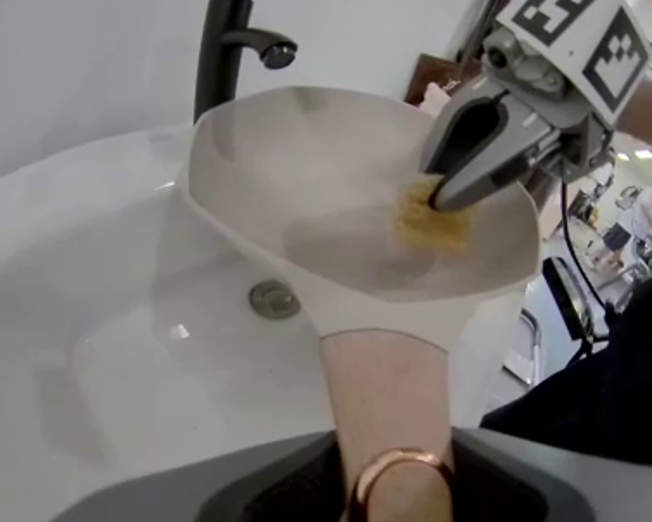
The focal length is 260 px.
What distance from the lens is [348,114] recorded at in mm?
302

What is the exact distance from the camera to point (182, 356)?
9.77 inches

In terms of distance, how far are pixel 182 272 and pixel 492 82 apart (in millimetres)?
351

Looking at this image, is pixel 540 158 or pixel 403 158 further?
pixel 403 158

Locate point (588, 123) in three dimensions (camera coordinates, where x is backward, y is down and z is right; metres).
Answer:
(-0.105, -0.096, 0.153)

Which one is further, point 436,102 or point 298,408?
point 436,102

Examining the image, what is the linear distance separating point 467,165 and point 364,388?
16.9 centimetres

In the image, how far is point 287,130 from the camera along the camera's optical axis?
290 millimetres

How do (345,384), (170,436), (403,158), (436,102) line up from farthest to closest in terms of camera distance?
(436,102) > (403,158) > (170,436) > (345,384)

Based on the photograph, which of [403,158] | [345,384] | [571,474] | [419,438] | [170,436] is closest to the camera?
[571,474]

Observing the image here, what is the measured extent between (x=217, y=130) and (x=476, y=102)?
21.5 centimetres

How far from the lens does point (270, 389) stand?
239mm

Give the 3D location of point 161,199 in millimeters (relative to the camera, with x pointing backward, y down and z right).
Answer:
(-244, -62, -159)

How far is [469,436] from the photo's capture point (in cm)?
6.4

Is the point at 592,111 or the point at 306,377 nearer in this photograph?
the point at 592,111

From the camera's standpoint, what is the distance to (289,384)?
0.801ft

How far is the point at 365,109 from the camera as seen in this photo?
0.299 meters

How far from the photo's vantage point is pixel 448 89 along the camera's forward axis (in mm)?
497

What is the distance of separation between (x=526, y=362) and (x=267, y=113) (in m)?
1.262

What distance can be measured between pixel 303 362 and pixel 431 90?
0.577 metres

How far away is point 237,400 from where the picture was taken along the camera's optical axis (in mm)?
227

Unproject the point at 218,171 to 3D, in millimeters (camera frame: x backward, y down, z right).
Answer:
(-230, -79, -95)

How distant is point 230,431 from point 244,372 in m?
0.059
